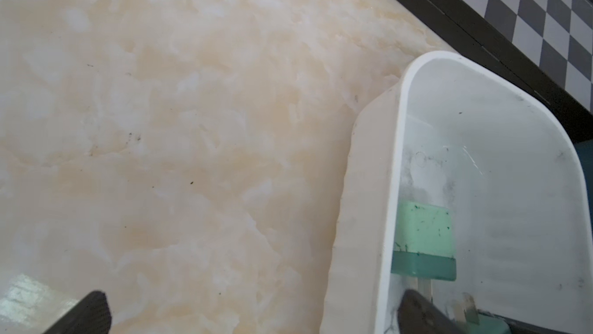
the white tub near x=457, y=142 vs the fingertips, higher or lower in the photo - Higher.
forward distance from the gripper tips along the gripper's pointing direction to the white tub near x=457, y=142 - 0.161 metres.
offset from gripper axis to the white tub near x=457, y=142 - 0.171 metres right / 0.026 metres down.
